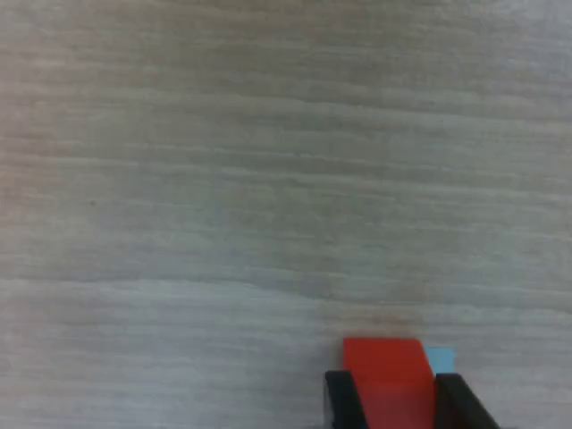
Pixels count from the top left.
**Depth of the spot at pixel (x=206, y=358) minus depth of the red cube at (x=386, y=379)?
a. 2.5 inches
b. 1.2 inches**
b

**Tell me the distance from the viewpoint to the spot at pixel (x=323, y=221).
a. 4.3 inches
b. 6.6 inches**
b

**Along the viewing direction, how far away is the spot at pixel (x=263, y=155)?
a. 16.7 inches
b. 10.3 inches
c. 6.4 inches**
c

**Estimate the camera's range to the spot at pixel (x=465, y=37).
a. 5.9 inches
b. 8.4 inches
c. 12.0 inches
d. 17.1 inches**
a

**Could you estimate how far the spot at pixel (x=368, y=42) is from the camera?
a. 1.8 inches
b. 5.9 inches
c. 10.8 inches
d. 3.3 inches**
b

